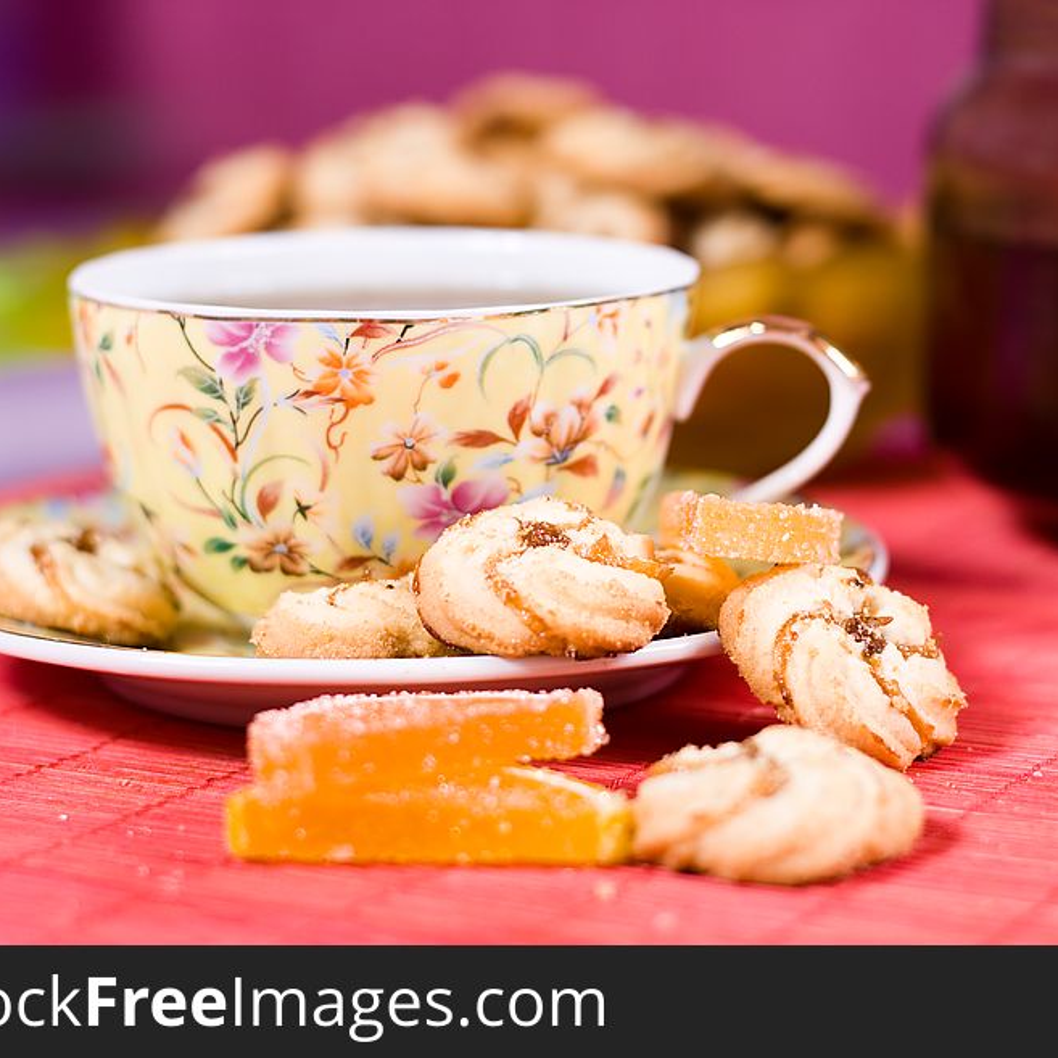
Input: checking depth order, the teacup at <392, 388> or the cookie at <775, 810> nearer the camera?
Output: the cookie
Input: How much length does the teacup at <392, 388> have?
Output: approximately 117 millimetres
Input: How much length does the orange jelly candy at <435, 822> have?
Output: approximately 54 millimetres
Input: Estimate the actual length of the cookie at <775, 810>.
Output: approximately 38 millimetres
